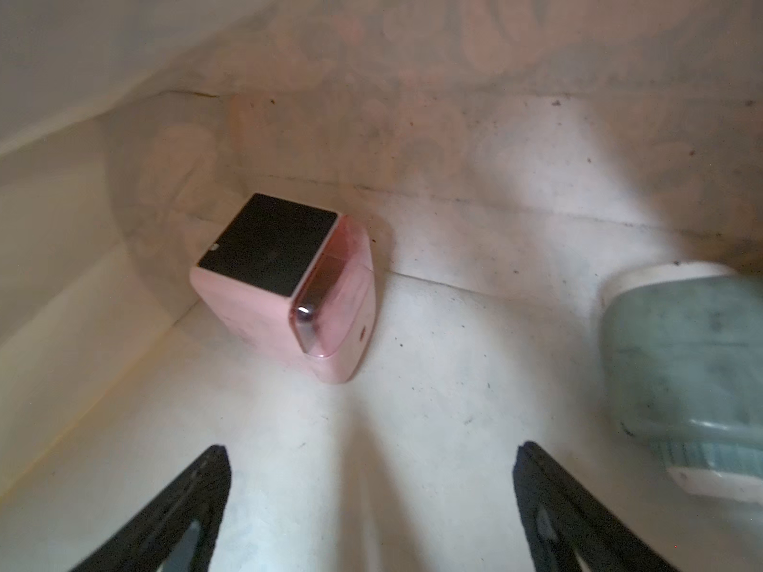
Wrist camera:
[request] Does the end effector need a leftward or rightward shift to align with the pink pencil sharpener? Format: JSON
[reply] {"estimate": "left"}
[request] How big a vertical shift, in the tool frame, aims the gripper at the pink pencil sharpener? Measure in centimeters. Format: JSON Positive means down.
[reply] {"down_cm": -2.6}
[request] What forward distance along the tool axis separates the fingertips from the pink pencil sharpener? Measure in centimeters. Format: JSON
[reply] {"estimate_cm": 6.4}
